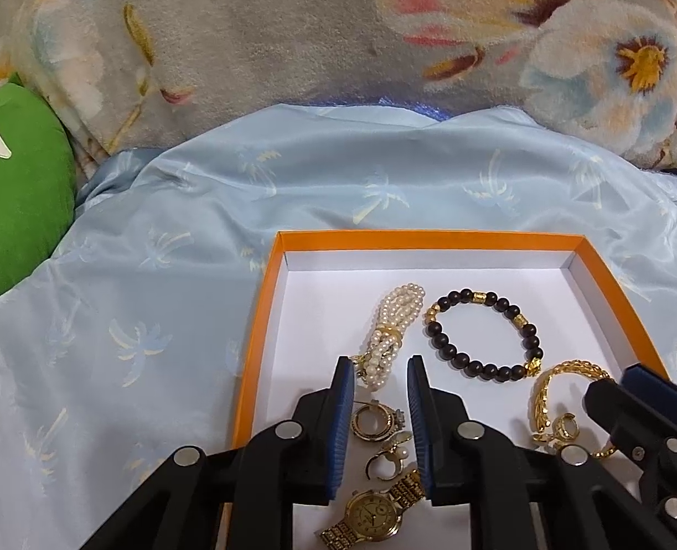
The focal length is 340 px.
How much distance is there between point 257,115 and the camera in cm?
26.7

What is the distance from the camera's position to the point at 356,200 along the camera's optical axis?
0.244 meters

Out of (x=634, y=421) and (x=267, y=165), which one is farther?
(x=267, y=165)

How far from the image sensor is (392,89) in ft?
0.886

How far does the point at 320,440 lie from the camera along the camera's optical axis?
79mm

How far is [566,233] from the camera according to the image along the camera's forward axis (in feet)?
0.619

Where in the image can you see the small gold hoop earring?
(372, 420)

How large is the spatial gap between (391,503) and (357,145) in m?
0.222

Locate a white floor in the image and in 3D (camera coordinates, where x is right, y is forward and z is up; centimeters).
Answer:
(320,323), at (-1.0, 18.8, -2.7)

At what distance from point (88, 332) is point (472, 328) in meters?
0.241

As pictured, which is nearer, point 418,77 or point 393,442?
point 393,442

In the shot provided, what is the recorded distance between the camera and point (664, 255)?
184 mm

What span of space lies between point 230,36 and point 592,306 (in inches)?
13.84

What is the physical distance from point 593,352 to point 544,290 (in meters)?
0.054

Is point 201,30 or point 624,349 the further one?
point 201,30

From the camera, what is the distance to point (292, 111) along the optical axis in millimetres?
264

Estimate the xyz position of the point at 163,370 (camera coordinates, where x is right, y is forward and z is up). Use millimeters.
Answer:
(-98, 165, -51)

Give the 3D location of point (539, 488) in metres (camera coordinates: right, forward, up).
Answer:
(0.043, 0.055, -0.049)

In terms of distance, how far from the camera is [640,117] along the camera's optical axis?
0.224m
